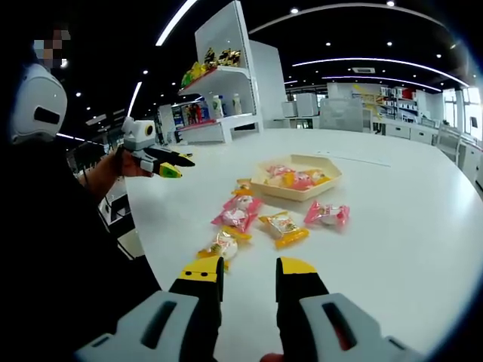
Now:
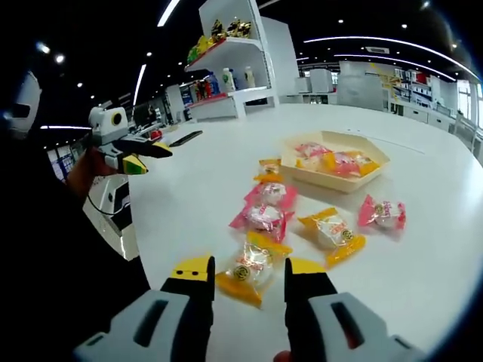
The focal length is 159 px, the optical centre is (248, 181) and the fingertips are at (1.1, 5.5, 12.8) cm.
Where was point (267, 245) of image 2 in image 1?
[234, 233]
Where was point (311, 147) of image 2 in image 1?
[277, 168]
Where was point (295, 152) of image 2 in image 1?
[266, 173]
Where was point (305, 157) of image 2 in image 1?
[271, 176]
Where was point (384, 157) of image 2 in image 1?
[338, 173]
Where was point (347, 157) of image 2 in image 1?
[305, 174]
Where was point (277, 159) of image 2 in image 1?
[249, 178]
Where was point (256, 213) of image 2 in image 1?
[229, 214]
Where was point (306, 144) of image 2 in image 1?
[275, 166]
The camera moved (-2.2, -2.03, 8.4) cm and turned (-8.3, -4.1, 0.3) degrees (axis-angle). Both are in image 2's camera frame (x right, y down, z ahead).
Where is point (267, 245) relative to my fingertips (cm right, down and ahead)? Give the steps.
In image 1: (234, 233)
Lens distortion: small
With the camera's turn undone = (234, 233) rotated by (8.3, 4.1, -0.3) degrees = (246, 208)
Shift in y = 208 - 245 = -37 px
Pixels from centre = 208 - 181 = 27 px
Depth = (focal length * move down - pixels from centre * move ahead) / shift = (159 * (-2.03) - 27 * 8.4) / (-37) = (-322.77 - 226.8) / (-37) = -549.57 / (-37) = 14.9 cm
Right of the camera: about 1.9 cm
Down from the camera: about 6.4 cm
Offset = (right, down, depth) - fingertips = (1.9, 6.4, 14.9) - (1.1, 5.5, 12.8) = (0.8, 0.9, 2.1) cm
Between the fingers? no
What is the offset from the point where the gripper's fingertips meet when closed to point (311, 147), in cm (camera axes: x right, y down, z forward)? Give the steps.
In image 1: (277, 168)
Lens distortion: too large to triangulate
Depth by eye: about 27.8 cm
Right of the camera: about 11.8 cm
Down from the camera: about -6.4 cm
Offset = (right, down, depth) - fingertips = (11.8, -6.4, 27.8) - (1.1, 5.5, 12.8) = (10.7, -11.9, 15.0) cm
Between the fingers? no
